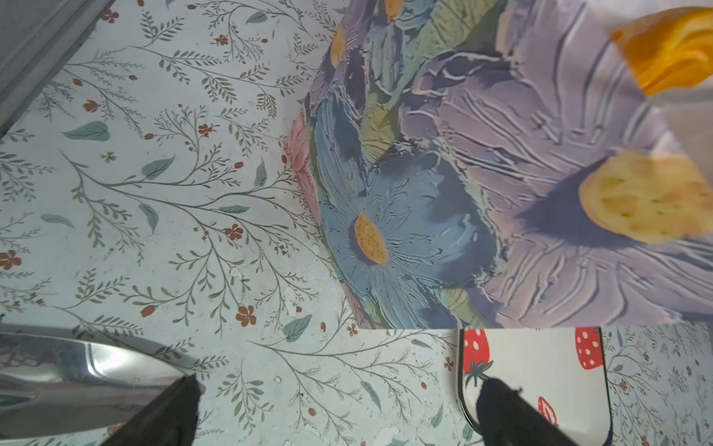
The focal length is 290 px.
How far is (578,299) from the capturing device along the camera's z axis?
11.7 centimetres

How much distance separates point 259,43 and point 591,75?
1.218 ft

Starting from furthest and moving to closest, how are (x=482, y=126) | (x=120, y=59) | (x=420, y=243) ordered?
1. (x=120, y=59)
2. (x=420, y=243)
3. (x=482, y=126)

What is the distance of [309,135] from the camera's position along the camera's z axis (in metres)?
0.264

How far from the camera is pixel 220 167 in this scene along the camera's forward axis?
0.962 ft

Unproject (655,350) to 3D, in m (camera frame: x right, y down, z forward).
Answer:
(0.516, 0.206, 0.537)

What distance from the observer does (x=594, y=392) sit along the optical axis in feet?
1.414

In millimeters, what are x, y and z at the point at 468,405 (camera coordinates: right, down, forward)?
(123, 190, 330)

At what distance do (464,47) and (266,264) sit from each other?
0.240m

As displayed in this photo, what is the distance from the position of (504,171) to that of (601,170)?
1.11 inches

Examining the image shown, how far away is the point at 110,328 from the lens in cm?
22.0

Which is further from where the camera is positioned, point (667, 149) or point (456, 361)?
point (456, 361)

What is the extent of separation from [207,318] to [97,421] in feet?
0.304

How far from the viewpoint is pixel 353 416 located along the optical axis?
0.284m

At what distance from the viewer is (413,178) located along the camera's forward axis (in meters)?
0.152

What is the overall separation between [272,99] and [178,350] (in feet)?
0.870

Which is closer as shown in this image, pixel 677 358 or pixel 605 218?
pixel 605 218

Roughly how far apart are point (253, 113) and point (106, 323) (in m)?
0.234

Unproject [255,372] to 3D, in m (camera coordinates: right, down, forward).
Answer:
(-0.092, 0.127, 0.257)

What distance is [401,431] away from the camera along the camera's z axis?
301 mm

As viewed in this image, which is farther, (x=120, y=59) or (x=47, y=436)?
(x=120, y=59)

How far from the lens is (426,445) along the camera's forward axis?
308 millimetres

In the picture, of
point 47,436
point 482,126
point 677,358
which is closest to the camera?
point 482,126
